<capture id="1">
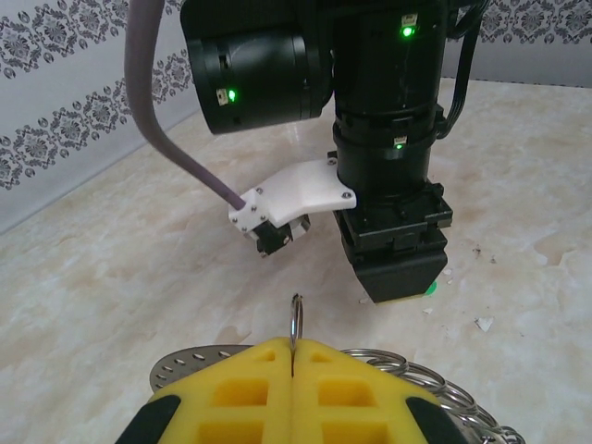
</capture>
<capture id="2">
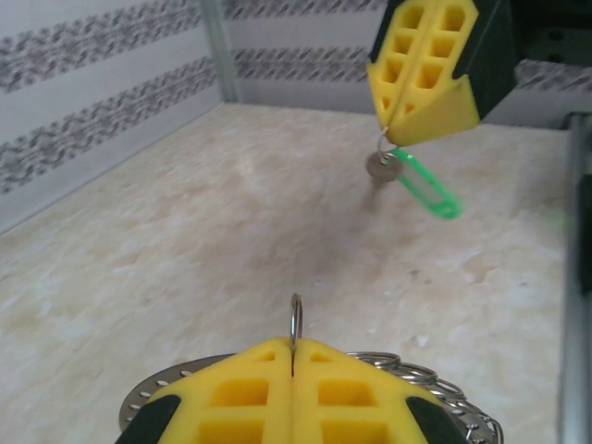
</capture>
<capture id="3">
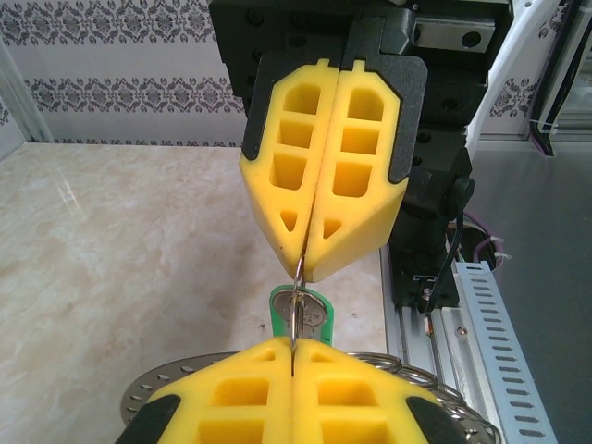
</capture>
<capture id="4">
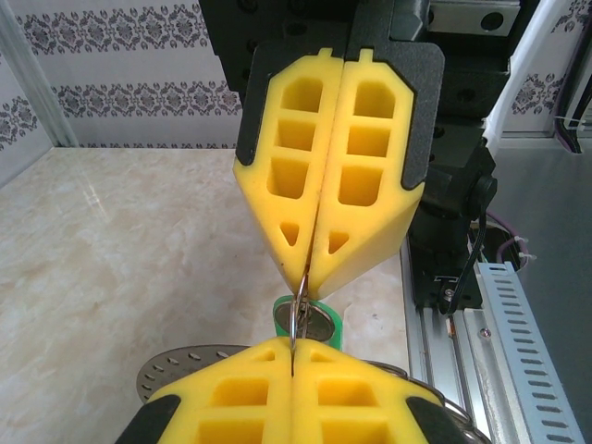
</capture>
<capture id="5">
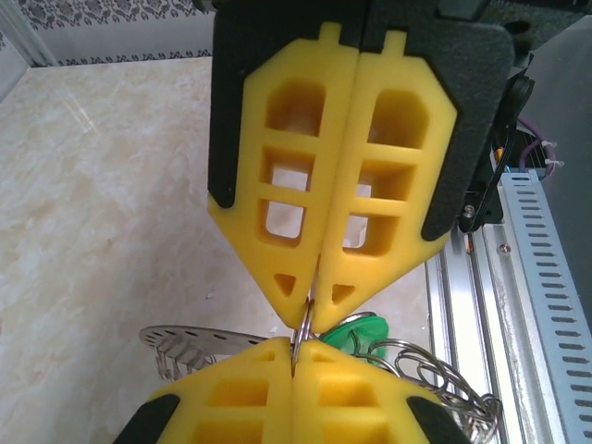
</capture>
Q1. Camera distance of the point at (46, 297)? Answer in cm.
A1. 40.4 cm

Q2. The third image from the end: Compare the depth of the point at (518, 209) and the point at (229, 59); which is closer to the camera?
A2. the point at (229, 59)

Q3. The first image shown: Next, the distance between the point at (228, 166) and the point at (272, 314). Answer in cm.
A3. 28.3 cm

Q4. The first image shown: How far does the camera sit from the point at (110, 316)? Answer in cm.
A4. 37.1 cm

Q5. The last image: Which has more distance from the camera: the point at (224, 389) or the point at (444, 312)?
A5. the point at (444, 312)

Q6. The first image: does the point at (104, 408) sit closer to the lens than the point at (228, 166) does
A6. yes

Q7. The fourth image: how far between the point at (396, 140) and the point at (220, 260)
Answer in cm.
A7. 40.6 cm

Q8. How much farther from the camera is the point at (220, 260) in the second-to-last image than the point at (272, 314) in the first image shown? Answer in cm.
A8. 14.0 cm

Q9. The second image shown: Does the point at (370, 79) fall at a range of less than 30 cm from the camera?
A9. yes

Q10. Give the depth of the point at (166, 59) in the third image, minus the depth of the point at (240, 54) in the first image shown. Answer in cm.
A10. 51.8 cm

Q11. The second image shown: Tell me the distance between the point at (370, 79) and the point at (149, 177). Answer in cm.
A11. 54.1 cm

